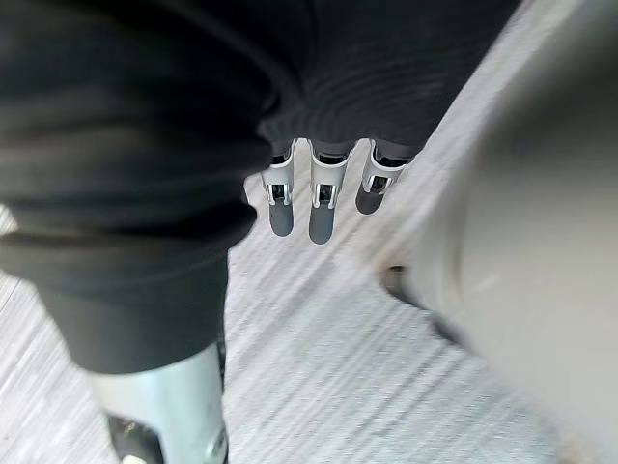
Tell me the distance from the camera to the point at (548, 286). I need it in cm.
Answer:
Roughly 9.2 cm from the viewpoint.
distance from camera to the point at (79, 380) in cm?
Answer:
It's about 90.8 cm away.
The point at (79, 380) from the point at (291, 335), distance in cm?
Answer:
Somewhere around 76.3 cm.
